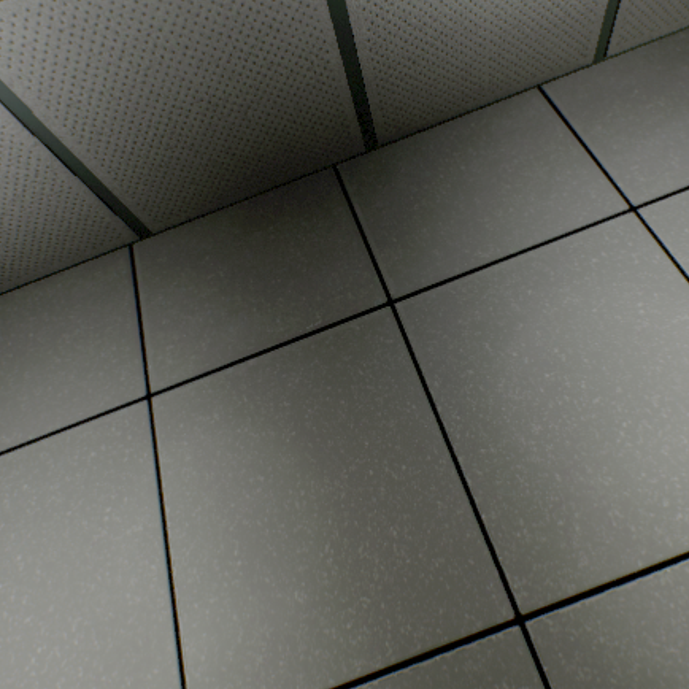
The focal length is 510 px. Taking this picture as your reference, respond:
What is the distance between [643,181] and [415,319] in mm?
974

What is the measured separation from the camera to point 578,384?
154cm

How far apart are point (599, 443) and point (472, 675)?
70 centimetres

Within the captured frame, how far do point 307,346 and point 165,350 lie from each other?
543mm

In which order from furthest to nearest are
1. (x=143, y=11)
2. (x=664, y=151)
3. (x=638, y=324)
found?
(x=664, y=151), (x=638, y=324), (x=143, y=11)

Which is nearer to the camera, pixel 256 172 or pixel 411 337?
pixel 411 337

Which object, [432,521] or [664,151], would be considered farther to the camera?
[664,151]

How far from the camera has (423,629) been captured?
4.65ft

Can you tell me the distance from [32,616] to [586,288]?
202cm

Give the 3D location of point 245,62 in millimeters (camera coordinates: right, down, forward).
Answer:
(-313, -899, 1556)

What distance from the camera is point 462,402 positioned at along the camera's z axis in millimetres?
1604

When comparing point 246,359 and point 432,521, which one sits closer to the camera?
point 432,521

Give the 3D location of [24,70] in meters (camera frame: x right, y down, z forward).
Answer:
(-0.89, -0.77, 1.41)

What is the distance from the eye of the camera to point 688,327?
153 centimetres

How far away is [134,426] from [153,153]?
0.96 m

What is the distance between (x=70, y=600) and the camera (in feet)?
5.46

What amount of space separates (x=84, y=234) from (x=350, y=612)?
1650 mm

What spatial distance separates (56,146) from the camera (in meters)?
1.66

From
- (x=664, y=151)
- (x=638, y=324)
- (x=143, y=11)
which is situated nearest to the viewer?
(x=143, y=11)

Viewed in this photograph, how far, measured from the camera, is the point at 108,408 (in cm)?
188

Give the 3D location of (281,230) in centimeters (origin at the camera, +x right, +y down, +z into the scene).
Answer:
(-25, -46, 201)

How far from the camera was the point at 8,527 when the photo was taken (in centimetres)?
180

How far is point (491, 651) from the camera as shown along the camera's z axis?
4.47 ft
